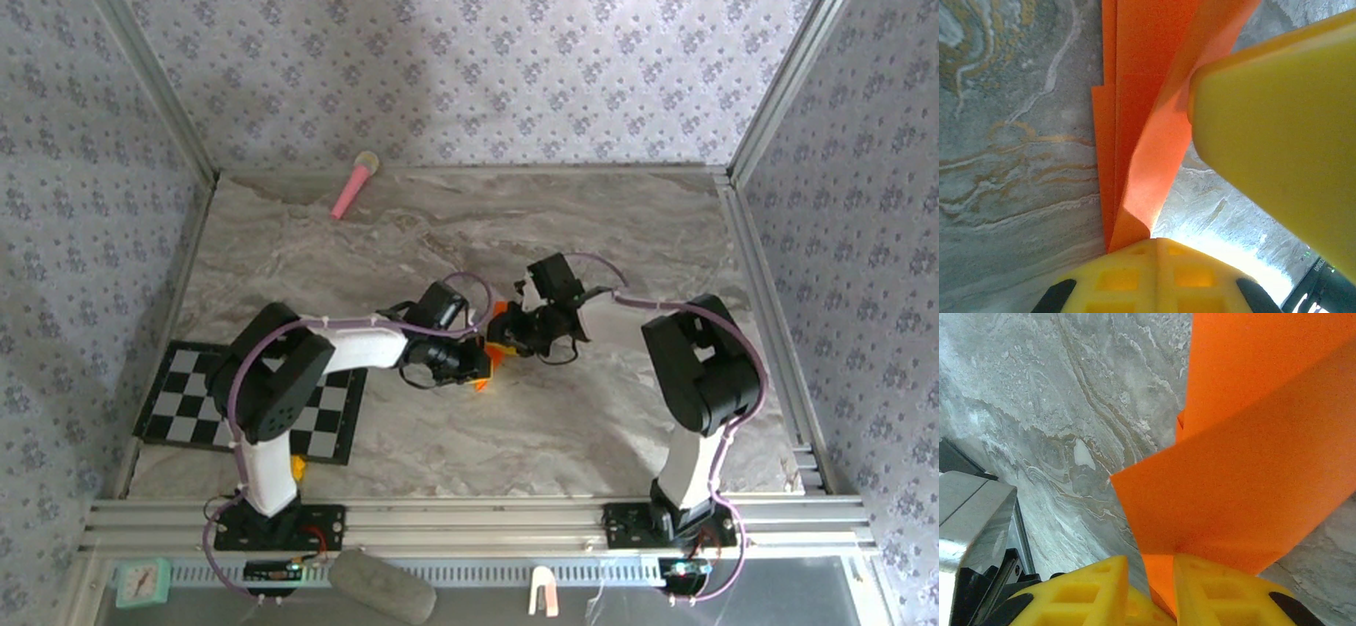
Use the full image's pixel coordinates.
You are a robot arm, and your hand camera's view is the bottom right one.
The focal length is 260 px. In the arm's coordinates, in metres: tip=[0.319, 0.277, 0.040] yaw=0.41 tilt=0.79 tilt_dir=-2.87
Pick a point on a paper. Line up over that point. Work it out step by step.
Paper: pixel (1252, 476)
Where the gripper would land: (1161, 558)
Offset right in the picture ~ 0.029 m
Offset up in the picture ~ 0.040 m
Picture right, in the arm's axes = (cos(yaw), sin(yaw)) = (cos(0.41), sin(0.41)) = (0.917, 0.399)
Picture up, in the arm's axes = (-sin(yaw), cos(yaw)) = (-0.399, 0.917)
Move = offset right * picture right + offset up * picture up = 0.029 * (0.917, 0.399) + 0.040 * (-0.399, 0.917) = (0.011, 0.048) m
New position = tip + move = (0.319, 0.277) + (0.011, 0.048) = (0.330, 0.325) m
Length of the move = sqrt(0.011**2 + 0.048**2) = 0.049 m
Lined up before moving (within 0.02 m)? 0.049 >= 0.02, so no
